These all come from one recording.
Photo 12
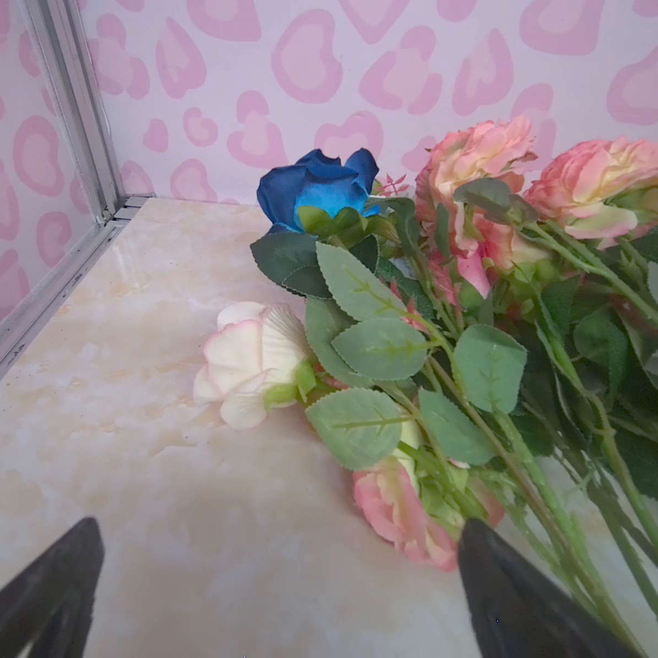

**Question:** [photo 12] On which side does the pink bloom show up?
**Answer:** Right

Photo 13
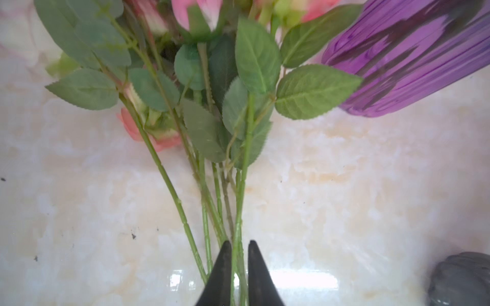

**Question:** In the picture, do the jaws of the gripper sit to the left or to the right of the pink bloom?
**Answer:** Right

